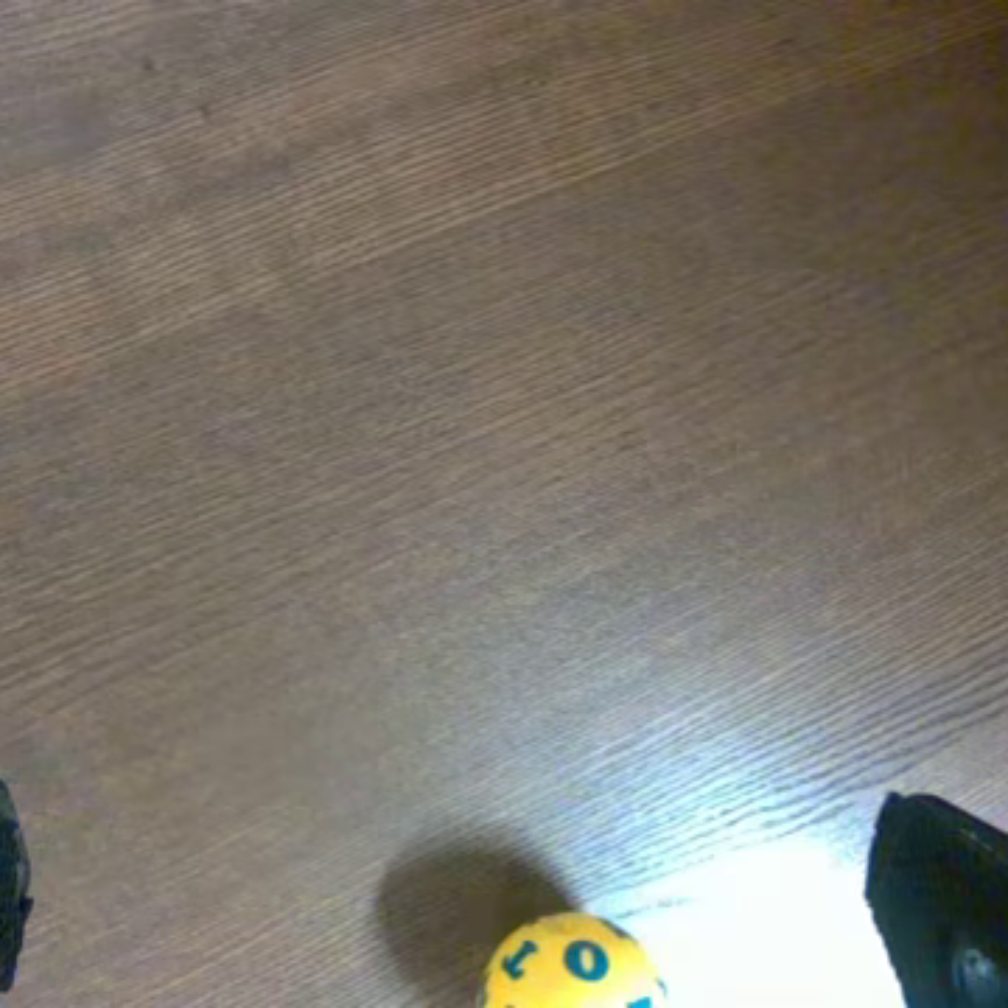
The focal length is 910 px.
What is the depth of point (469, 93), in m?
0.350
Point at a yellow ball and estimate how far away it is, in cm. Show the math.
Pixel: (569, 964)
Opposite edges: (494, 960), (648, 960)
Size in the image = 648 - 494 = 154 px
True size ≈ 4.9 cm
Depth = focal length · true size / size in the image = 910 · 4.9 / 154 = 29.0 cm
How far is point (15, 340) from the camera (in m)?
0.307
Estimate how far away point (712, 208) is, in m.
0.372
